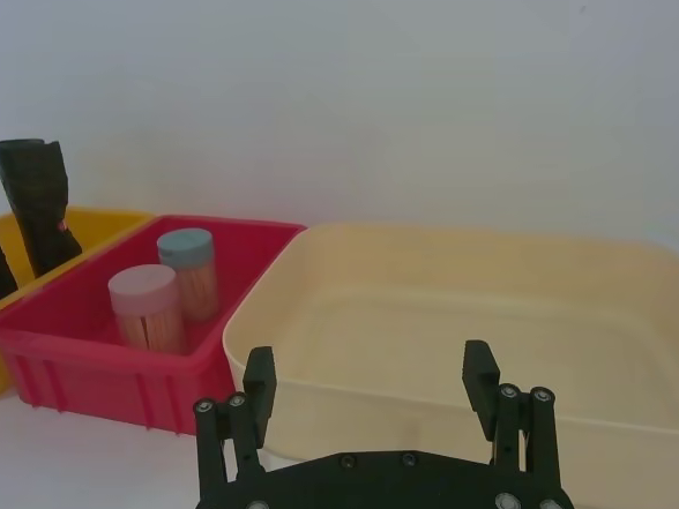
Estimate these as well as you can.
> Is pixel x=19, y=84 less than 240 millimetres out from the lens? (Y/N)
N
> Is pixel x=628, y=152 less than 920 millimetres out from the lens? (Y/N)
Y
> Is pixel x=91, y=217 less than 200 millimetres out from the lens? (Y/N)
N
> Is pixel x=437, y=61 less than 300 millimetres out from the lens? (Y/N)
N
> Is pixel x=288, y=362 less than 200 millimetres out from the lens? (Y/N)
N
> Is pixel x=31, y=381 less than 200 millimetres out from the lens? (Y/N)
N
